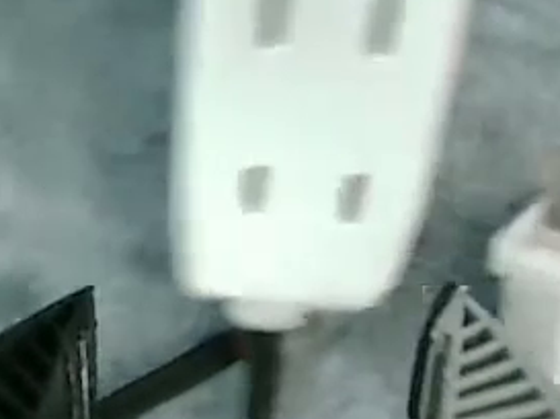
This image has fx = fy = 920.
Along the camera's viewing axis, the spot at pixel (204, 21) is ten centimetres out.
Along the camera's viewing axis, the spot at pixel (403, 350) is fifteen centimetres out.
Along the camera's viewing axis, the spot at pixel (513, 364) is eleven centimetres out.
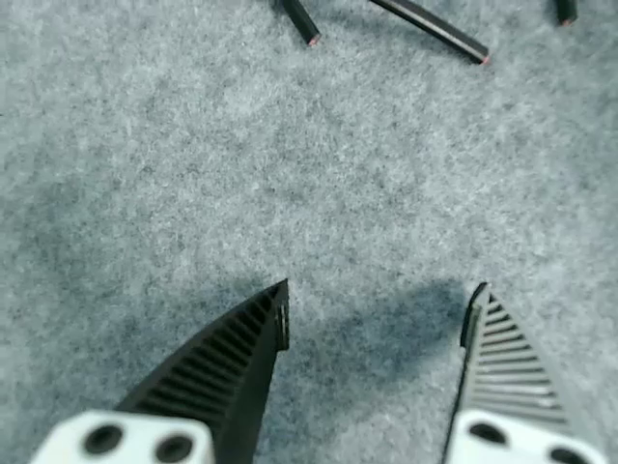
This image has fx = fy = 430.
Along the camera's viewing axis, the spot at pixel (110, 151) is fourteen centimetres out.
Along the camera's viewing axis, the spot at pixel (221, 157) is fourteen centimetres out.
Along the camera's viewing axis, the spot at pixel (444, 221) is thirteen centimetres out.
